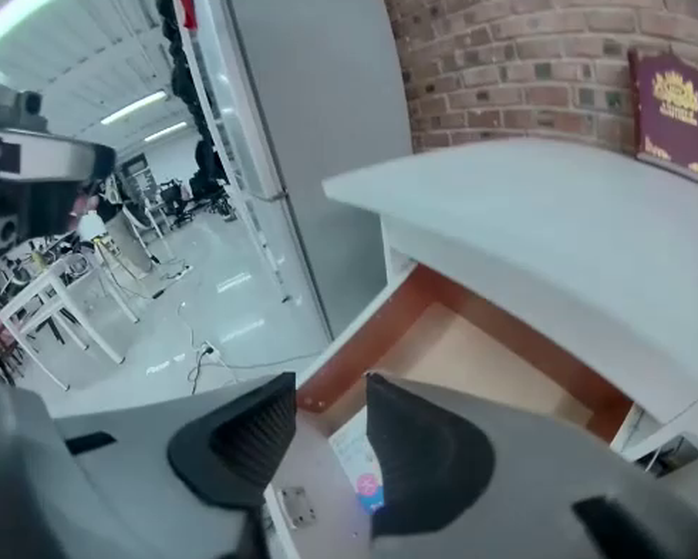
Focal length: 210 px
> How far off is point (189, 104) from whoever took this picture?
66.4 centimetres
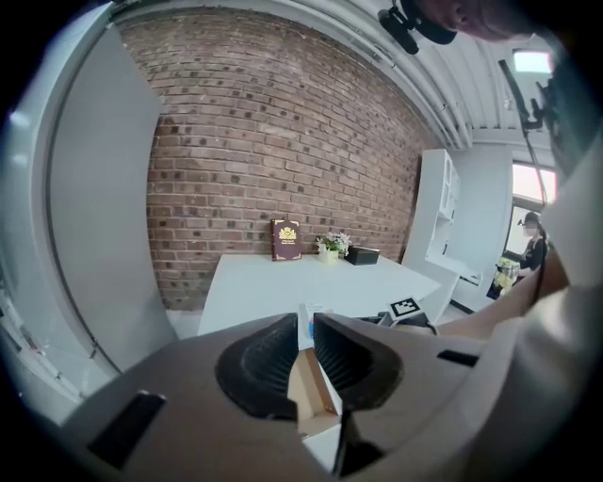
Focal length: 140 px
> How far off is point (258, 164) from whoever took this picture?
66.9 centimetres
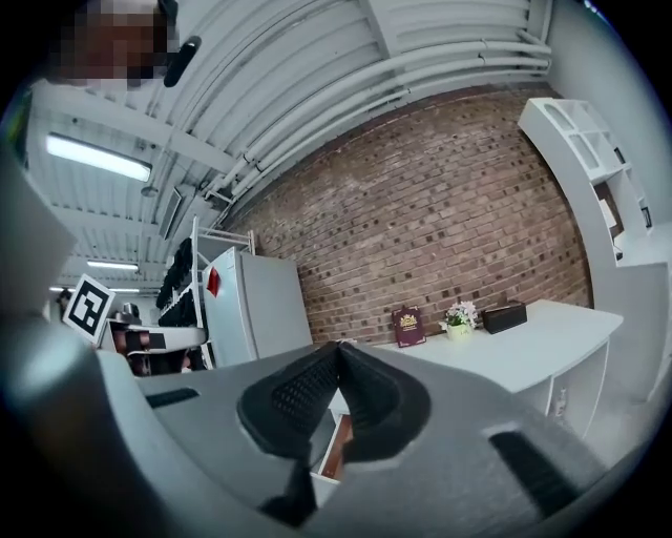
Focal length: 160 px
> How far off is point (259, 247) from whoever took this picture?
159.9 centimetres
